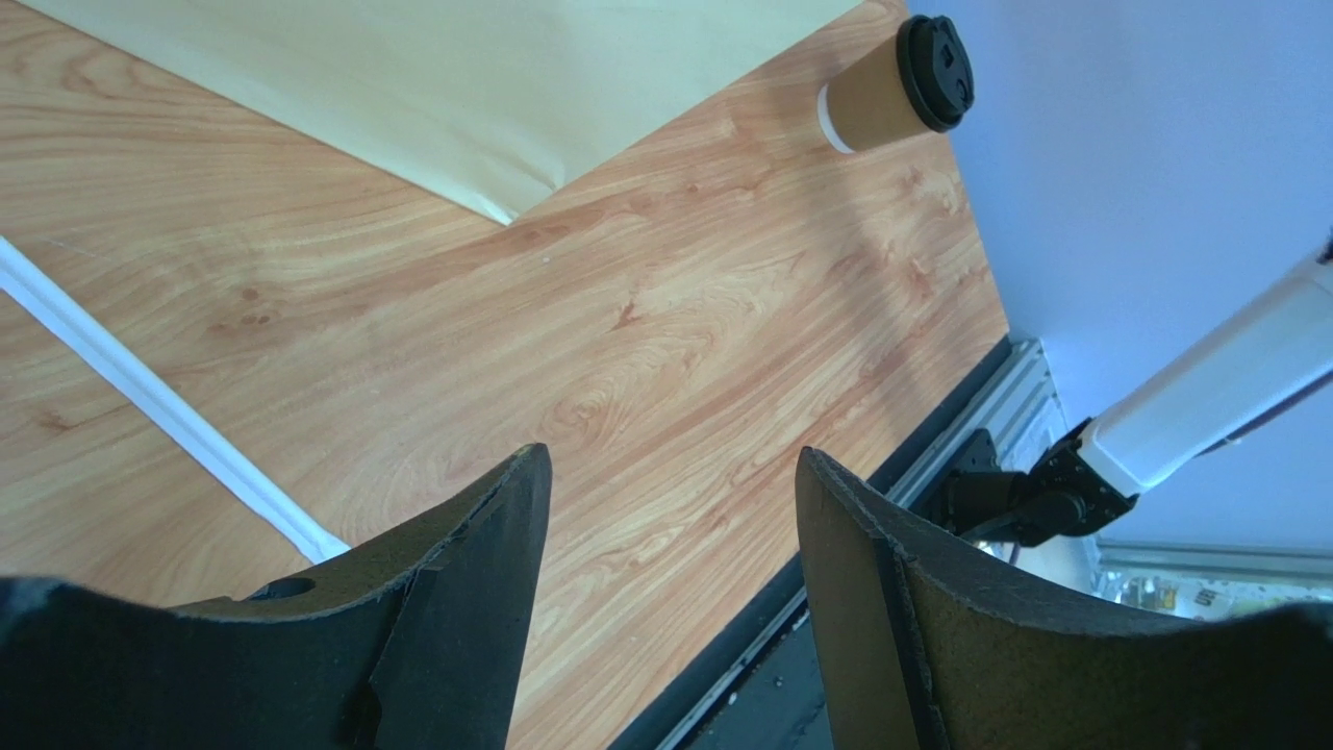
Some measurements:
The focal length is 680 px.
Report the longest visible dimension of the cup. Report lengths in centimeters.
11.8
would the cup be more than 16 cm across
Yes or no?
No.
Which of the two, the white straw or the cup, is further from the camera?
cup
